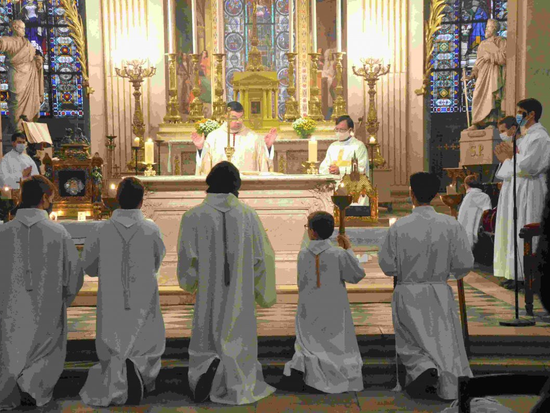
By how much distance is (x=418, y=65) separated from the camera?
1511 centimetres

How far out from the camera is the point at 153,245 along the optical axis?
4.83 metres

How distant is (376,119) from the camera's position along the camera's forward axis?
14.0 m

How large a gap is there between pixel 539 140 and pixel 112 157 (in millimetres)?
9518

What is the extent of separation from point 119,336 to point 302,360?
1.23 m

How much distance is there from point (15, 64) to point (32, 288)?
12.5 metres

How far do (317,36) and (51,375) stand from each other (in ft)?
39.8

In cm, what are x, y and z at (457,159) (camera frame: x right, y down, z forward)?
(470, -120, 1811)

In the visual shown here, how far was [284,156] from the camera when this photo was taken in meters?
13.9

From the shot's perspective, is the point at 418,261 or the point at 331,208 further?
the point at 331,208

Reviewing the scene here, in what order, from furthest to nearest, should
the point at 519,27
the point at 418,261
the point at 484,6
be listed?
the point at 484,6 → the point at 519,27 → the point at 418,261

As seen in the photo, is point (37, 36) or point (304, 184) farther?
point (37, 36)

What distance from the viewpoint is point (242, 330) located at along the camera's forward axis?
474 cm

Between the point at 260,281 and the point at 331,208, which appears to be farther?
the point at 331,208

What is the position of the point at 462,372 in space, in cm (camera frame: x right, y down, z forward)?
(122, 108, 459)

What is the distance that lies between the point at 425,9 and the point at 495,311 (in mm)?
12765

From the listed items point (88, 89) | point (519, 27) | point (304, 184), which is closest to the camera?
point (304, 184)

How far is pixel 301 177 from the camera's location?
309 inches

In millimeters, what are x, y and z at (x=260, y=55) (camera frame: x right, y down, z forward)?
(-277, -2940, 13772)

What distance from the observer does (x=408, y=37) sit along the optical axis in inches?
595

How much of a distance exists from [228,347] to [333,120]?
10140 millimetres

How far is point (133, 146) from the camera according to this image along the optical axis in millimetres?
12928

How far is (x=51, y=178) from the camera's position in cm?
1196
